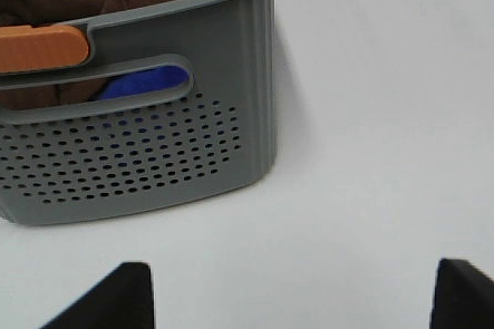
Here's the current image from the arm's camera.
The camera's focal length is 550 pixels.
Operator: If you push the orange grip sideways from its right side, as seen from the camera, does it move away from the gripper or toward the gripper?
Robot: away from the gripper
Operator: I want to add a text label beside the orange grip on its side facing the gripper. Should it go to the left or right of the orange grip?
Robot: right
